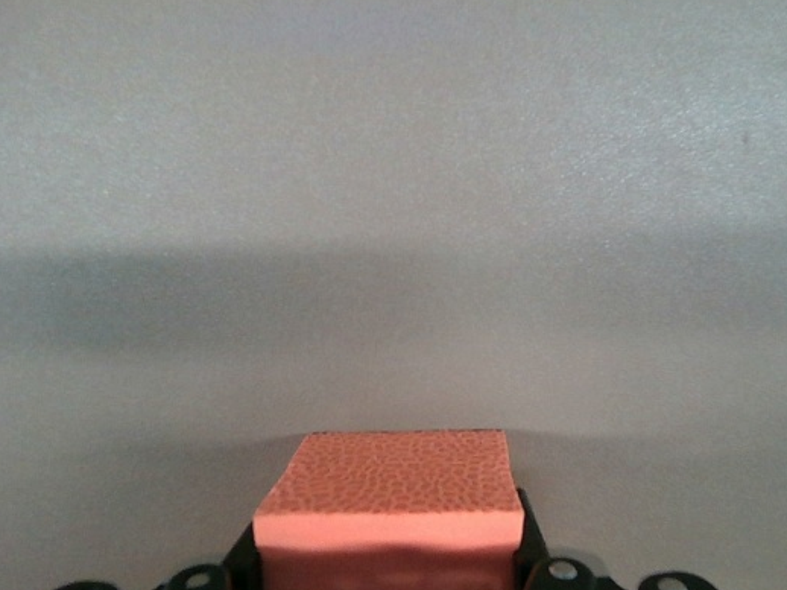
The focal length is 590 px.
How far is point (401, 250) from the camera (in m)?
0.168
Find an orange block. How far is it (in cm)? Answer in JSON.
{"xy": [388, 532], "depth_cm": 12.1}
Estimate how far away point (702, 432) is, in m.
0.180
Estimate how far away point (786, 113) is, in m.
0.167
